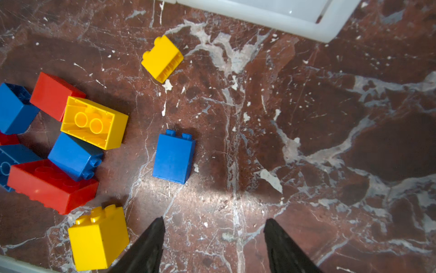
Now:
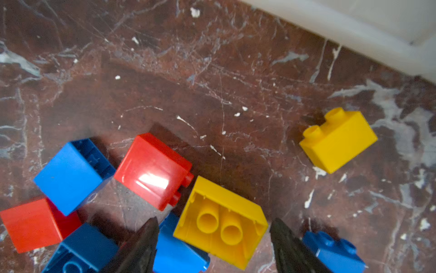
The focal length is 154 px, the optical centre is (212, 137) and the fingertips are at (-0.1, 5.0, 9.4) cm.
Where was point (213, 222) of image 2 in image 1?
[85, 119]
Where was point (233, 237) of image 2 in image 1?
[98, 128]
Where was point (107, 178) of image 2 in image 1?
[31, 108]
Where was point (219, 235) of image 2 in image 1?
[88, 127]
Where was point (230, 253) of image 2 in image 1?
[97, 139]
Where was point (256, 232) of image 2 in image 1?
[109, 122]
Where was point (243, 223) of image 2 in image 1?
[102, 118]
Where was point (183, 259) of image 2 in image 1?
[69, 148]
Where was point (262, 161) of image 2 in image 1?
[129, 85]
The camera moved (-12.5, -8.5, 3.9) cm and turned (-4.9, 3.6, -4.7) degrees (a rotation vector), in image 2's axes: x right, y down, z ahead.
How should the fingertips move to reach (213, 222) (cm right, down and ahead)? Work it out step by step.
Match in image 1: (85, 119)
Lens distortion: small
Without the rotation = (85, 119) rotated by (4.9, -3.6, 4.7) degrees = (68, 92)
Disparity in x = 68 - 213 = -145 px
Pixels from centre = 68 - 212 = -144 px
Depth = (focal length * move right - pixels from centre * move ahead) / disparity = (154 * (-12.5) - (-144) * 3.9) / (-145) = (-1925 - (-561.6)) / (-145) = -1363.4 / (-145) = 9.4 cm
Right of the camera ≈ 0.1 cm
Down from the camera ≈ 4.9 cm
Offset = (right, down, depth) - fingertips = (0.1, 4.9, 9.4) - (-0.1, 5.0, 9.4) = (0.2, -0.1, 0.0) cm
Between the fingers? yes
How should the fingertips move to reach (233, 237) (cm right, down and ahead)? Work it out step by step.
Match in image 1: (98, 128)
Lens distortion: small
Without the rotation = (98, 128) rotated by (4.9, -3.6, 4.7) degrees = (83, 104)
Disparity in x = 83 - 233 = -150 px
Pixels from centre = 83 - 212 = -129 px
Depth = (focal length * move right - pixels from centre * move ahead) / disparity = (154 * (-12.5) - (-129) * 3.9) / (-150) = (-1925 - (-503.1)) / (-150) = -1421.9 / (-150) = 9.5 cm
Right of the camera ≈ 1.3 cm
Down from the camera ≈ 5.8 cm
Offset = (right, down, depth) - fingertips = (1.3, 5.8, 9.5) - (-0.1, 5.0, 9.4) = (1.4, 0.8, 0.1) cm
Between the fingers? yes
